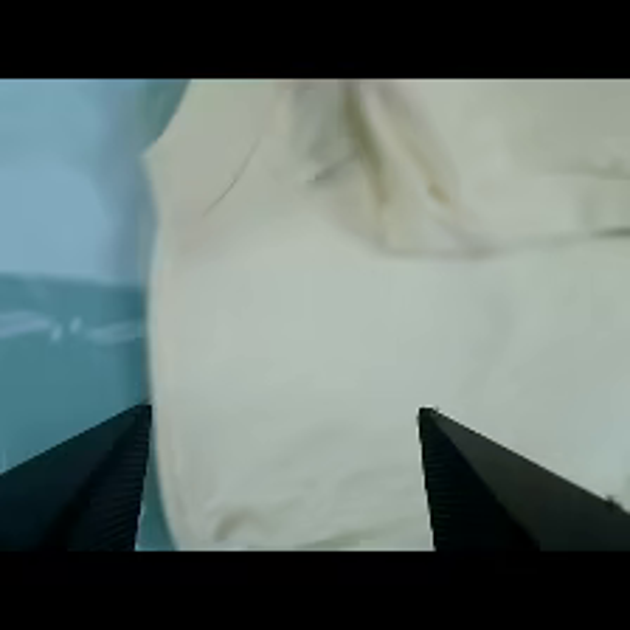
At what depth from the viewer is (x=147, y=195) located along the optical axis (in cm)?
20.3

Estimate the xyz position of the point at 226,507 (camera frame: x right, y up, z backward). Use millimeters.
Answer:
(-30, -80, -299)

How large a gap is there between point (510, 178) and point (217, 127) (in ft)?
0.396

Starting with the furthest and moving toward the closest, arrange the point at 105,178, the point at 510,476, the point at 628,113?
the point at 628,113, the point at 105,178, the point at 510,476

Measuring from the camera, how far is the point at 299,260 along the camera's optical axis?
0.240 meters

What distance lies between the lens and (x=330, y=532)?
13.18 inches

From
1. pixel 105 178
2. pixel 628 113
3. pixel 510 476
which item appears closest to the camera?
pixel 510 476

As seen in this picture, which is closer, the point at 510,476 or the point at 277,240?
the point at 510,476

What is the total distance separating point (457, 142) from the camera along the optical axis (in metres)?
0.238

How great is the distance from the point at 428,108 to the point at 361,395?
123mm

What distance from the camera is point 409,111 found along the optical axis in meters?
0.225

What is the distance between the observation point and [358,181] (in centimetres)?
23.1

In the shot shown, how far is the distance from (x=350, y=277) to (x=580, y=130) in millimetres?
105

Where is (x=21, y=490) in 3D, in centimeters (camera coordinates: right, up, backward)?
(-3.2, -2.0, -8.0)

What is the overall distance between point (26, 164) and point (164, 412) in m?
0.107

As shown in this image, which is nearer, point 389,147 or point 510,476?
point 510,476

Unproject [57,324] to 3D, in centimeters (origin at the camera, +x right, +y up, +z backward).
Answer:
(-7.6, 0.0, -21.6)

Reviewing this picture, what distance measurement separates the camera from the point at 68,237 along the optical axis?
20.1cm

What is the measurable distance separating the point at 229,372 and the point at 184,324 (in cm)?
3.0

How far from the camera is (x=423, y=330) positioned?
0.286 meters

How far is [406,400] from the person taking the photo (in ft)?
1.005

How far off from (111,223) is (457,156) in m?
0.123

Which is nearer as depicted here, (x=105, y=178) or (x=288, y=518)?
(x=105, y=178)
